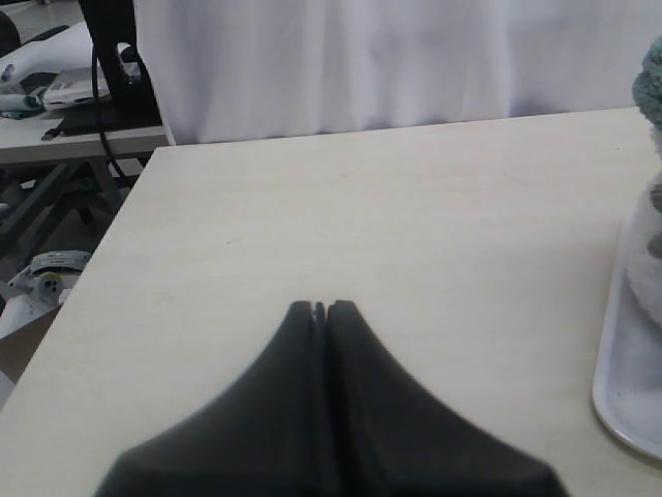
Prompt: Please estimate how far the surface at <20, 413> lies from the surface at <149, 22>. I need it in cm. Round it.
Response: 34 cm

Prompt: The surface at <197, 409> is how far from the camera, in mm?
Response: 301 mm

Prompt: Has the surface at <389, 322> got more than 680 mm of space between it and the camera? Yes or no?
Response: no

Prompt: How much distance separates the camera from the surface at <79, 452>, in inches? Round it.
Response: 11 in

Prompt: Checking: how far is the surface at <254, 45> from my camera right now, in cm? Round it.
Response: 51 cm

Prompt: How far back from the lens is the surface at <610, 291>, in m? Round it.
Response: 0.36 m

